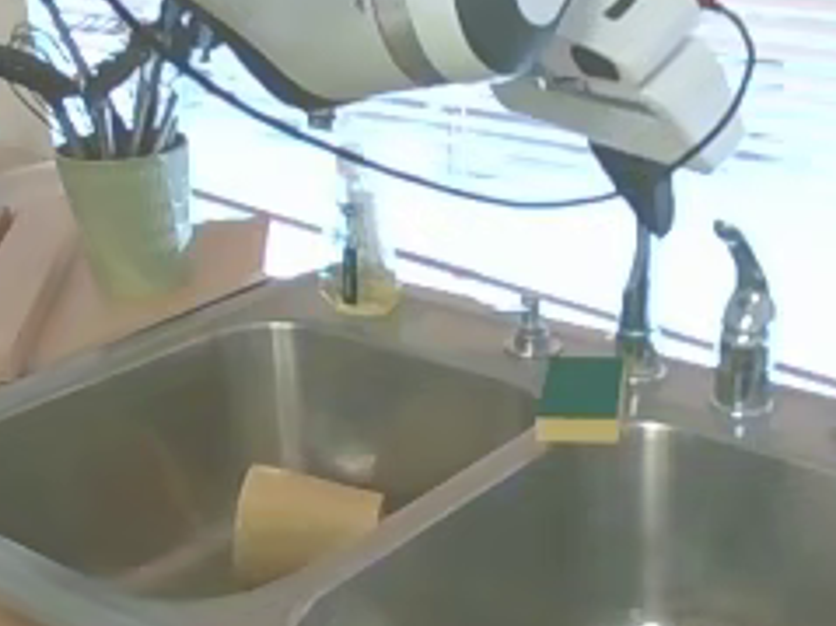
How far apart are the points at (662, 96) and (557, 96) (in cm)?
11.3
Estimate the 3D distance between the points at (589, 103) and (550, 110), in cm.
5.1
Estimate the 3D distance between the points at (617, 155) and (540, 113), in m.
0.060
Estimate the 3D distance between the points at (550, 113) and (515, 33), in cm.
21.0
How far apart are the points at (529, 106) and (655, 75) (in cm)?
15.1
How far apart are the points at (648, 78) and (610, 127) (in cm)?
7.7
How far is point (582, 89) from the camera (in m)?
0.832
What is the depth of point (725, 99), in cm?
78.7
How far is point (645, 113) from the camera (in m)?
0.800
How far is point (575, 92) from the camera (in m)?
0.842
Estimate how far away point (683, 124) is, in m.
0.773
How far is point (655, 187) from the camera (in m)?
0.897
